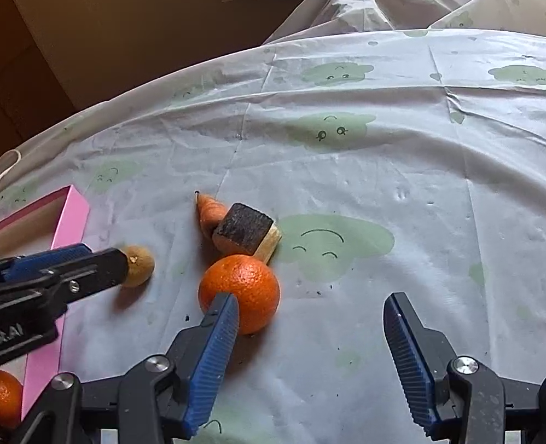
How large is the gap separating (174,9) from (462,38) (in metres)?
1.15

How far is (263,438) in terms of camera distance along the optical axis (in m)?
0.13

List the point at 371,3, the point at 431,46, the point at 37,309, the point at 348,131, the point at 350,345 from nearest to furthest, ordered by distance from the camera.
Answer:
the point at 37,309 → the point at 350,345 → the point at 348,131 → the point at 431,46 → the point at 371,3

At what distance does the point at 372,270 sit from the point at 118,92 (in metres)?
1.62

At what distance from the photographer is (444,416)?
5.6cm

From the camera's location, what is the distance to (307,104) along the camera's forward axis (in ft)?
0.89

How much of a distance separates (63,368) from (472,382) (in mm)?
233

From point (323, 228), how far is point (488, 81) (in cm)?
20.1

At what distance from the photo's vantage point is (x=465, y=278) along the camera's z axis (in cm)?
14.5

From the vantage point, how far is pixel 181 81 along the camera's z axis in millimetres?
367

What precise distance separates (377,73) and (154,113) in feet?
0.78

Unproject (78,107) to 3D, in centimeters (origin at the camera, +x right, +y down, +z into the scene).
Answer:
(-107.5, -60.4, 153.6)

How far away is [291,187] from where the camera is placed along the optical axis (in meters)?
0.22

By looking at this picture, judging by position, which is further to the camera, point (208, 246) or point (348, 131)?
point (348, 131)

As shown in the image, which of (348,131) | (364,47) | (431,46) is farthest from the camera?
(364,47)

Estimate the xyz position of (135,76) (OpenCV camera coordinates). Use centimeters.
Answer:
(-63.9, -64.5, 133.5)

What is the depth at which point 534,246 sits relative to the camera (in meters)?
0.14

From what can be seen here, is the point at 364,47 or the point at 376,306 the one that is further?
the point at 364,47

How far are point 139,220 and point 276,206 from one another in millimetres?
113

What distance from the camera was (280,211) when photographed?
0.21 metres

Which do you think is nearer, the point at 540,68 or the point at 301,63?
the point at 540,68

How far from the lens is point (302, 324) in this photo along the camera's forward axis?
0.527 ft

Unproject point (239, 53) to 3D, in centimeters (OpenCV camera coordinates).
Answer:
(-4.3, -19.8, 36.4)
